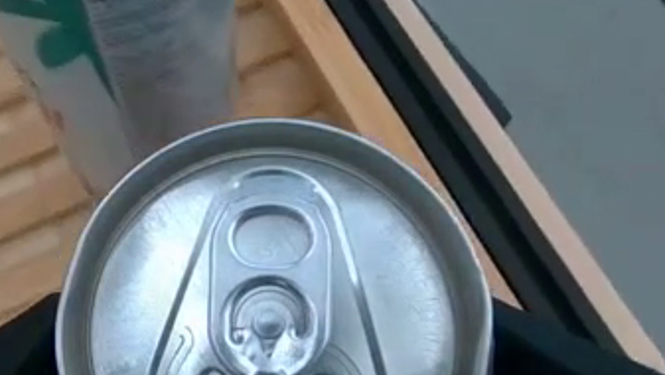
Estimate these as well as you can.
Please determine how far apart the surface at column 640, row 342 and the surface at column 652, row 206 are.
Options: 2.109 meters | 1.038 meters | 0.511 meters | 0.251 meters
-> 1.038 meters
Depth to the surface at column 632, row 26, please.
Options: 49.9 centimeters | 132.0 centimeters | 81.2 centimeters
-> 132.0 centimeters
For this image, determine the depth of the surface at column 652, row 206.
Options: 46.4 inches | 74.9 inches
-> 46.4 inches
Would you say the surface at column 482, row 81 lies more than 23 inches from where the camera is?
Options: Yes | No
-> Yes
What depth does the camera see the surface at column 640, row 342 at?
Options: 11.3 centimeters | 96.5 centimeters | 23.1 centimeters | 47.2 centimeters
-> 23.1 centimeters
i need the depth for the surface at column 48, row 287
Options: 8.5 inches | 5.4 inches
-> 8.5 inches
